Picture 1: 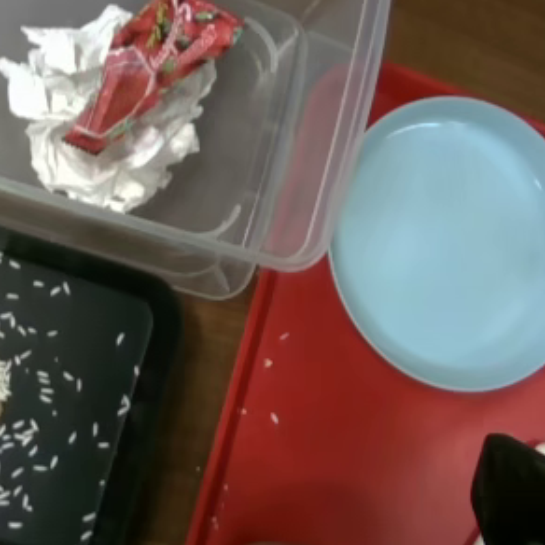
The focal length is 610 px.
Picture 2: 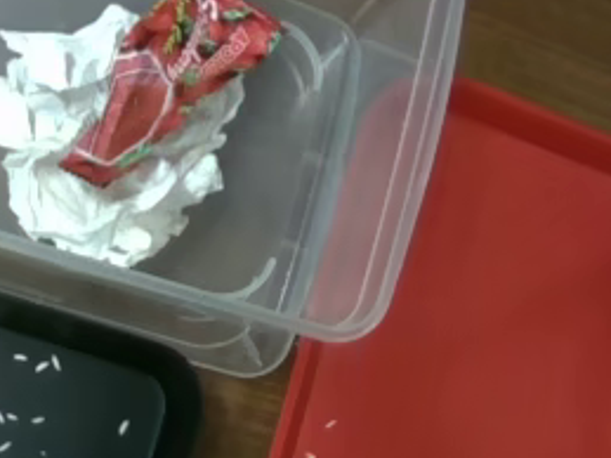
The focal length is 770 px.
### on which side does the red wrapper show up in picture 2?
left

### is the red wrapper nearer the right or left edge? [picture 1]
left

